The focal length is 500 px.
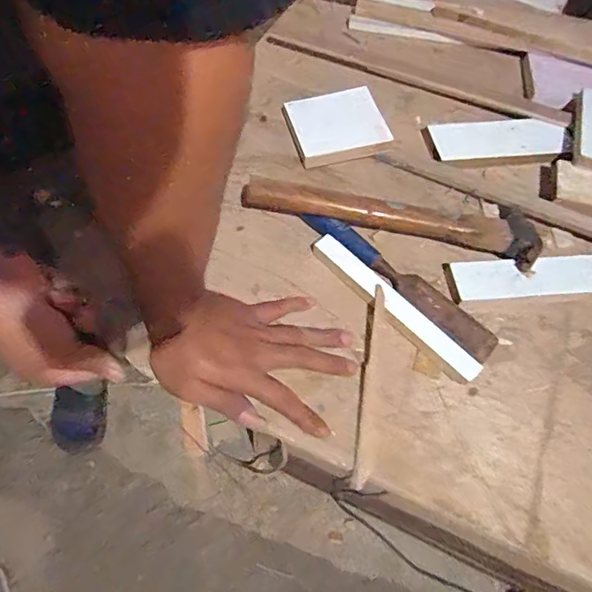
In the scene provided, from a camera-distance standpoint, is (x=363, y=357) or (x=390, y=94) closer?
(x=363, y=357)

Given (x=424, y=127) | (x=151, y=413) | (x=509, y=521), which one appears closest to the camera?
(x=509, y=521)

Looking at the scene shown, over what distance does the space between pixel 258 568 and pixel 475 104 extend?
96.2 centimetres

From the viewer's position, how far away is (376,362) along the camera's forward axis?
0.468 m

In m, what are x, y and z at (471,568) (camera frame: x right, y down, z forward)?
(0.363, 0.562, 1.030)

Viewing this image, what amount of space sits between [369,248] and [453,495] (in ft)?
0.805

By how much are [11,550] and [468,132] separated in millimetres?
1141

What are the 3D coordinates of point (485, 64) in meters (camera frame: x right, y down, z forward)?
(0.276, -0.336, 0.709)

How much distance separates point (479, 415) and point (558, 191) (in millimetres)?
285

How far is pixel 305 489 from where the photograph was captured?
1.120 meters

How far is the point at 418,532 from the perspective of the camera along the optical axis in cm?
106.3

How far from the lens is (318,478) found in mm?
1088

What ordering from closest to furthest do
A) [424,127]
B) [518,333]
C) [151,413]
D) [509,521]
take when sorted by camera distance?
[509,521]
[518,333]
[424,127]
[151,413]

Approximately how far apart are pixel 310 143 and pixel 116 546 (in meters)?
0.950

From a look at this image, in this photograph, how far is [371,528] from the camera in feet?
3.491

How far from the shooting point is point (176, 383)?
0.414m

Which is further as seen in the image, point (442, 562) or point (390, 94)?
point (442, 562)

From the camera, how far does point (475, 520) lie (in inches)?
16.28

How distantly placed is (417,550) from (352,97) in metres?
0.916

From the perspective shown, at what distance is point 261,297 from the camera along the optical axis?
50.7 cm

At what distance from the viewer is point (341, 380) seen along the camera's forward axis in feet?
1.556

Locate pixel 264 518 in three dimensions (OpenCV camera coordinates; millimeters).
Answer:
(-68, 481, 1098)
